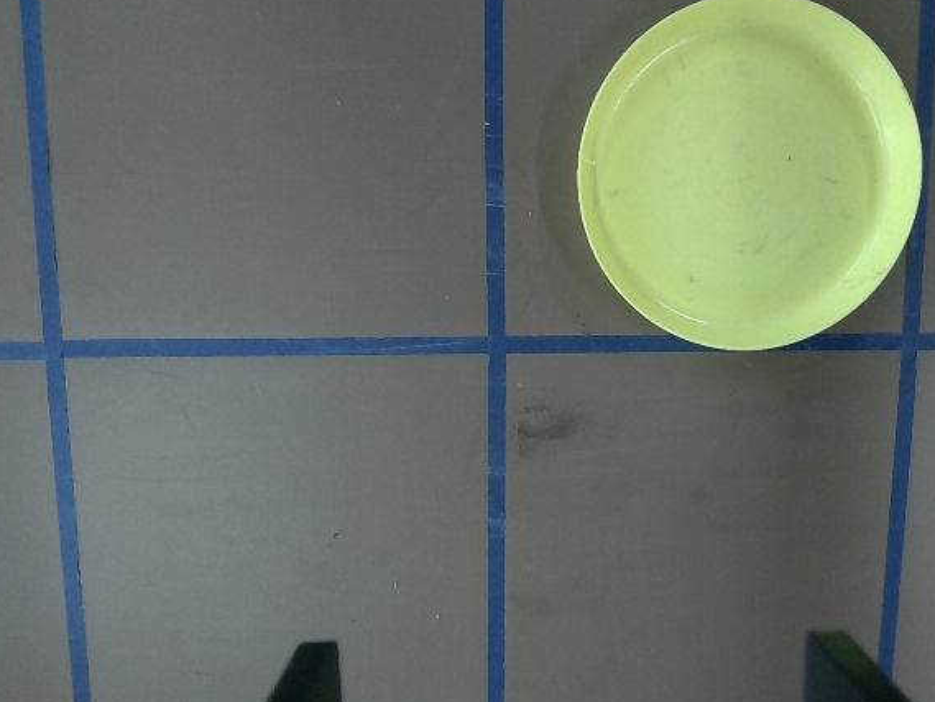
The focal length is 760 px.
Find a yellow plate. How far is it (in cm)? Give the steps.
Location: (753, 155)
Edges: (579, 170), (921, 170)
Apparent span = 921 - 579 = 342 px
Physical span ~ 18.4 cm
Distance from the camera = focal length * physical span / apparent span = 760 * 18.4 / 342 = 40.9 cm
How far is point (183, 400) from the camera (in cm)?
42.5
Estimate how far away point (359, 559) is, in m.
0.442
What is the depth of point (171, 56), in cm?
40.0
